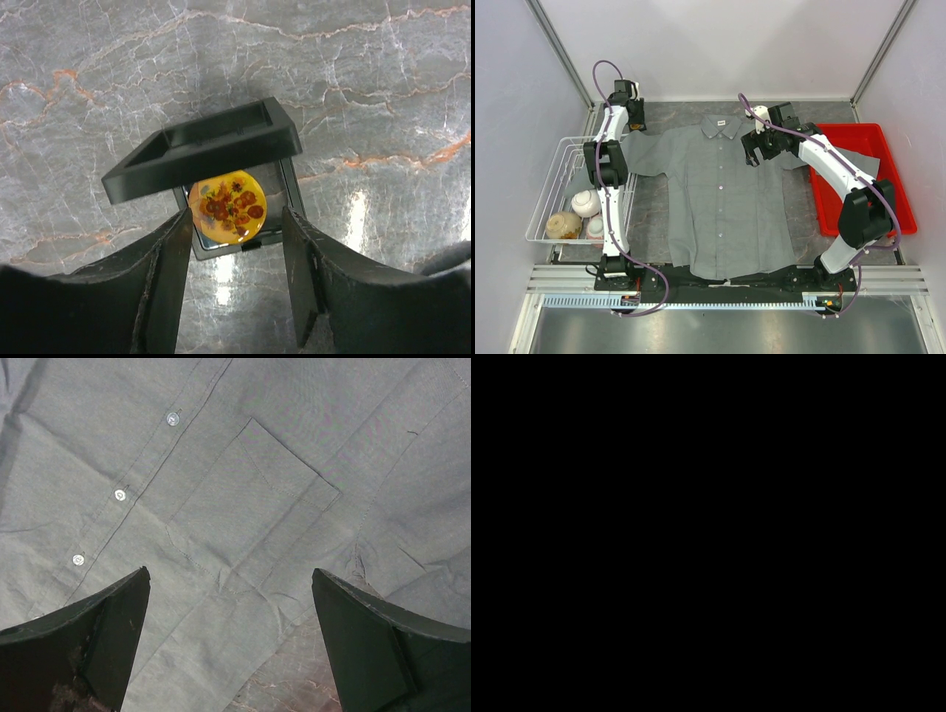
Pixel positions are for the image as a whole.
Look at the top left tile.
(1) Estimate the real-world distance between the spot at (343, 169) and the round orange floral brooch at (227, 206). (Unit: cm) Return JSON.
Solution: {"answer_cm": 6.9}
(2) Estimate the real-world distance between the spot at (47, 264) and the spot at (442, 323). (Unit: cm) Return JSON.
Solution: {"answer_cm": 22.4}
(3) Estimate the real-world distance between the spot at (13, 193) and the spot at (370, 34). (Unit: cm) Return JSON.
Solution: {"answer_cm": 23.2}
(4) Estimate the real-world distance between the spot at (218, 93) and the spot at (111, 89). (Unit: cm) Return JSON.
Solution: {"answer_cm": 6.2}
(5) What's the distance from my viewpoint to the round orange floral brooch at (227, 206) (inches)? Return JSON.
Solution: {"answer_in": 6.2}
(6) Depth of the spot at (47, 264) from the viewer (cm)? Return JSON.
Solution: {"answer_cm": 19.2}
